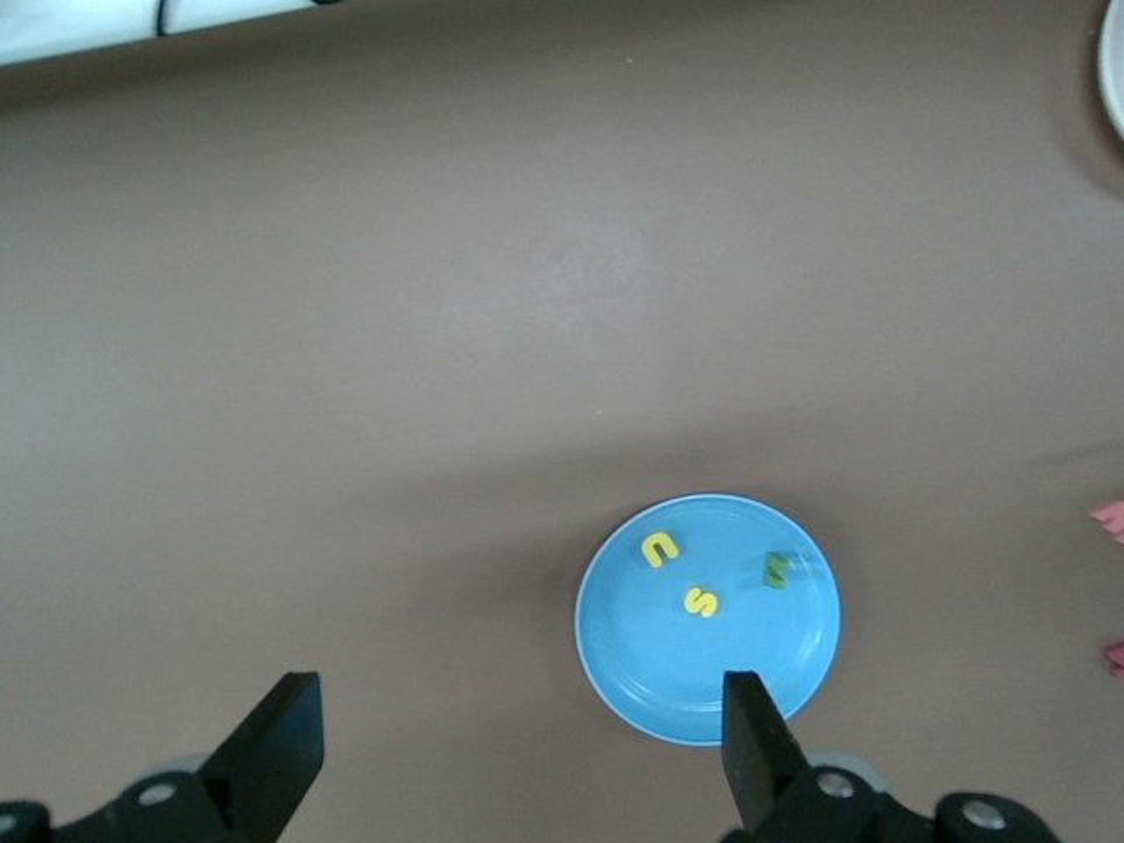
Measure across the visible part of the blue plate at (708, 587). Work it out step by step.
Physical span ≈ 19.6 cm
Edges: (583, 664), (828, 568)
Span in the image = √((828 − 583)² + (664 − 568)²) = 263 px
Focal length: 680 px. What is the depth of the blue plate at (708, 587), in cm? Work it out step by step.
Depth = focal length × physical span / span in the image = 680 × 19.6 / 263 = 50.7 cm
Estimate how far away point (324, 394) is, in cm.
51.8
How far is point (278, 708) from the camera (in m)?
0.13
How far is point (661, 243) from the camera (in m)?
0.50
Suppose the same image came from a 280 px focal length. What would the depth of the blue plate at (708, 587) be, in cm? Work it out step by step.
Depth = focal length × physical span / span in the image = 280 × 19.6 / 263 = 20.9 cm
